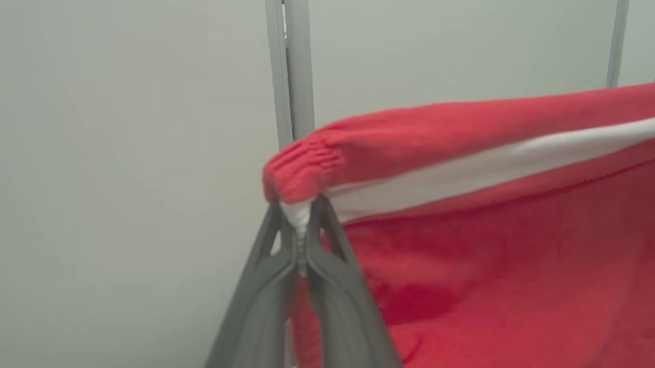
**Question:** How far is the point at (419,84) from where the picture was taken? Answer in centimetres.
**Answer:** Roughly 79.9 cm.

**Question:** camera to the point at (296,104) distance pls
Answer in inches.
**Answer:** Roughly 26.4 in.

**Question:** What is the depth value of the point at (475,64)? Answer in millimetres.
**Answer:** Roughly 869 mm.

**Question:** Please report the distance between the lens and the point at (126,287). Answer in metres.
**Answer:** Roughly 0.583 m.

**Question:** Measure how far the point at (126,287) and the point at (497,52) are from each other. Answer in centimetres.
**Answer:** Roughly 90.2 cm.

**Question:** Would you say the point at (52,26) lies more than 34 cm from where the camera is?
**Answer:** Yes.

